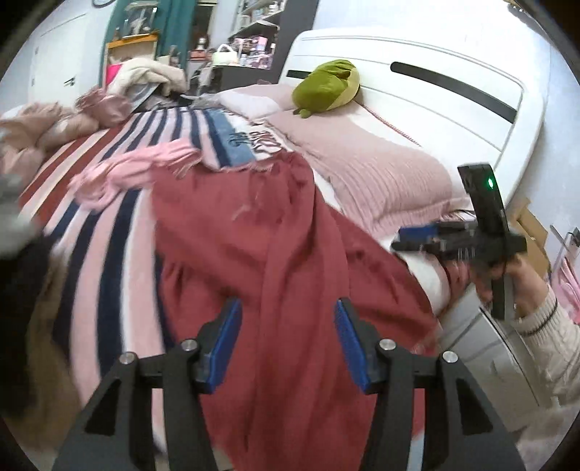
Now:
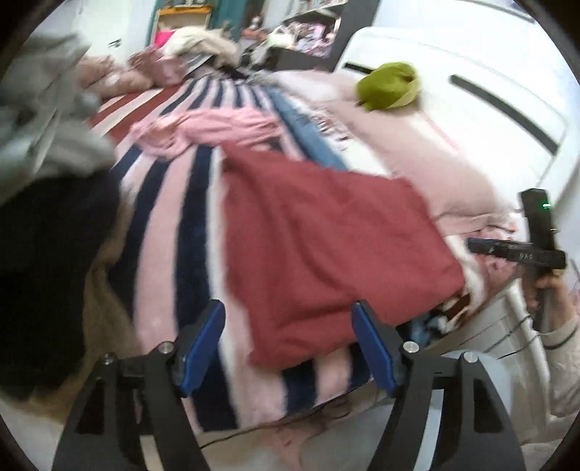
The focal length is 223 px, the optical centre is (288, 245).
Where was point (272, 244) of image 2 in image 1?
[170, 289]
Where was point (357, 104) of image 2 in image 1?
[295, 112]
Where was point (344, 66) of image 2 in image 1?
[288, 74]
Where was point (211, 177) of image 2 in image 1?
[133, 223]
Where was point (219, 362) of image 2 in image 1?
hidden
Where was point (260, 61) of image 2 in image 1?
[206, 83]
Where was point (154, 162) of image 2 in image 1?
[87, 215]
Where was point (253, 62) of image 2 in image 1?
[200, 84]
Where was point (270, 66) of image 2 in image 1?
[217, 86]
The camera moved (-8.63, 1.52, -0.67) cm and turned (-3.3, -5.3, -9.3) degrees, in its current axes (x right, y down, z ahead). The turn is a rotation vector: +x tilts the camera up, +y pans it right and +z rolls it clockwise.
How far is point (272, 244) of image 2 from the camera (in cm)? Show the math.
Match in image 1: (170, 289)
Lens distortion: too large to triangulate
Depth ≈ 21.3 cm
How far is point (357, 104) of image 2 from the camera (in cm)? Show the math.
Match in image 1: (295, 112)
Lens distortion: too large to triangulate
Depth ≈ 67.2 cm
